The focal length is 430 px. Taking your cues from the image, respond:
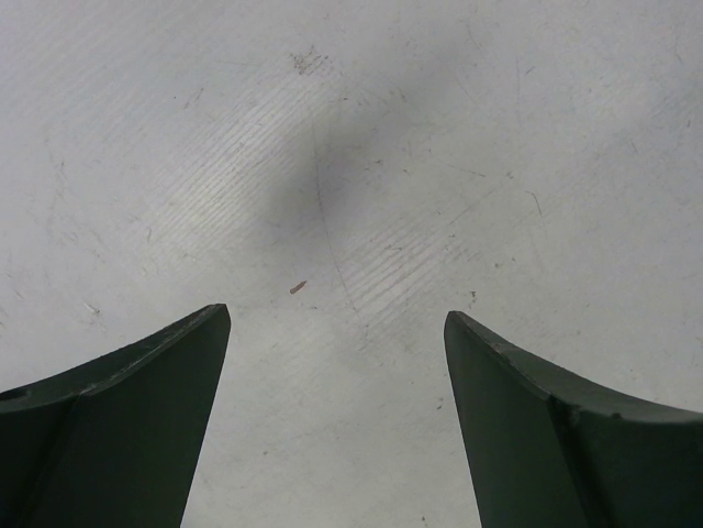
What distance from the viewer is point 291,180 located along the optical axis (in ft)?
0.827

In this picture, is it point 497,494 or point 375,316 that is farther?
point 375,316

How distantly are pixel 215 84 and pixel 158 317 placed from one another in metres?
0.142

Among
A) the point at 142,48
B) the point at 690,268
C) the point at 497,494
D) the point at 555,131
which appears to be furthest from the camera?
the point at 690,268

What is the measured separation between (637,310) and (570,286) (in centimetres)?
5.5

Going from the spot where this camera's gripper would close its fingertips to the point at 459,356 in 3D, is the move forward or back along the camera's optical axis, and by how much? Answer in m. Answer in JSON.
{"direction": "back", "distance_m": 0.021}

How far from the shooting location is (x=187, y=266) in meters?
0.260

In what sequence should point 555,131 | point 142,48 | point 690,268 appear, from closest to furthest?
1. point 142,48
2. point 555,131
3. point 690,268

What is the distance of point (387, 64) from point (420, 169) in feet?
0.201

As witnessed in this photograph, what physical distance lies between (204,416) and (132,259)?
0.160 metres

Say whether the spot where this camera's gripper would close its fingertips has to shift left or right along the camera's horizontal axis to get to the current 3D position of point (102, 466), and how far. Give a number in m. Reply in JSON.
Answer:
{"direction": "left", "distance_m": 0.039}

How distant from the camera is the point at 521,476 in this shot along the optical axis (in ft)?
0.271

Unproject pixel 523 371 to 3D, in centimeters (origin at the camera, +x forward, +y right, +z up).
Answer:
(9.0, 3.6, -2.1)

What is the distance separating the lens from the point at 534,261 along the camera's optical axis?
278 mm

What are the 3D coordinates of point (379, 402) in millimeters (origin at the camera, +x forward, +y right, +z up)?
(297, 21, -91)

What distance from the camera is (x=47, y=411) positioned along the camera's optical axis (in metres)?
0.063

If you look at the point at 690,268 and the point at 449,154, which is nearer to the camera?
the point at 449,154

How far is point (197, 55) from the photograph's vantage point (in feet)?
0.753

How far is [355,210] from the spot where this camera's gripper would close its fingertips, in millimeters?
122

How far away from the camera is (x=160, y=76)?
231 millimetres

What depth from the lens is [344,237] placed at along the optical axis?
0.866 feet

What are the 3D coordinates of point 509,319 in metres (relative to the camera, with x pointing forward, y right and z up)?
(0.288, 0.107, -0.034)

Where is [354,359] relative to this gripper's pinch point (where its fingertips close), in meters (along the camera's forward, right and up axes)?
(0.137, 0.008, -0.042)

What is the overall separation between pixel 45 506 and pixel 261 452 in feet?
0.825

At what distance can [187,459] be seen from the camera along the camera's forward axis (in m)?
0.116

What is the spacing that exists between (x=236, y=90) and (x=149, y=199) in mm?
79

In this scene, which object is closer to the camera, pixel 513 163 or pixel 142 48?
pixel 142 48
